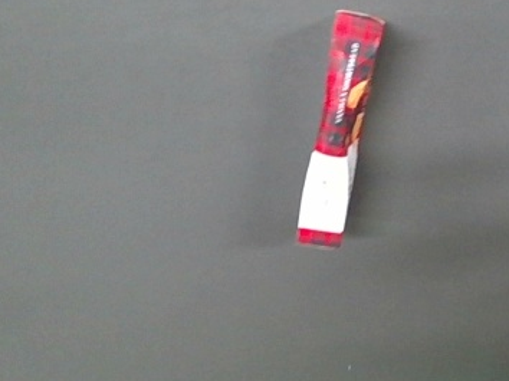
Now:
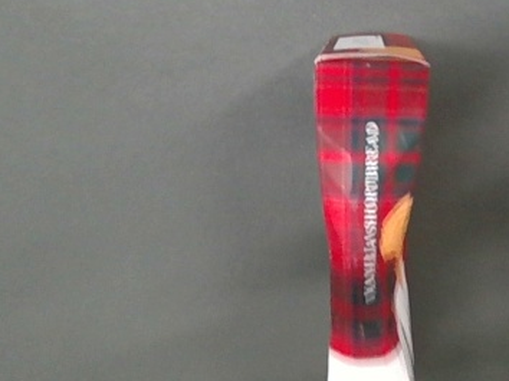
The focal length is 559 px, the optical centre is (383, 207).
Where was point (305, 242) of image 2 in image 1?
[306, 120]
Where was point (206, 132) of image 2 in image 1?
[268, 46]
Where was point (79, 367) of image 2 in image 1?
[161, 166]
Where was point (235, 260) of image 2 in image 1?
[265, 122]
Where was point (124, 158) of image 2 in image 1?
[221, 50]
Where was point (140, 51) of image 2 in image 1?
out of view
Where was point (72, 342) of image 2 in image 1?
[161, 150]
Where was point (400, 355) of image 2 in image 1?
[345, 159]
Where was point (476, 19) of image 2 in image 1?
[420, 18]
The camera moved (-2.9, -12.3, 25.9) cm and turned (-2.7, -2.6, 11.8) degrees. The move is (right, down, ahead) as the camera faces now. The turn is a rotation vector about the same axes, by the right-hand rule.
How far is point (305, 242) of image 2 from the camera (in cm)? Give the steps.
In image 1: (306, 120)
Lens distortion: small
Corrected for the turn = (306, 120) rotated by (2.7, 2.6, -11.8) degrees = (312, 109)
Disparity in y = 109 - 242 = -133 px
Pixels from centre = 109 - 207 = -98 px
Depth = (focal length * move down - pixels from centre * move ahead) / disparity = (559 * (-12.3) - (-98) * 25.9) / (-133) = (-6875.7 - (-2538.2)) / (-133) = -4337.5 / (-133) = 32.6 cm
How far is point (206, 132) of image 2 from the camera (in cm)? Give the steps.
In image 1: (268, 46)
Lens distortion: small
Corrected for the turn = (268, 46) rotated by (2.7, 2.6, -11.8) degrees = (259, 44)
Disparity in y = 44 - 132 = -88 px
Pixels from centre = 44 - 207 = -163 px
Depth = (focal length * move down - pixels from centre * move ahead) / disparity = (559 * (-12.3) - (-163) * 25.9) / (-88) = (-6875.7 - (-4221.7)) / (-88) = -2654 / (-88) = 30.2 cm
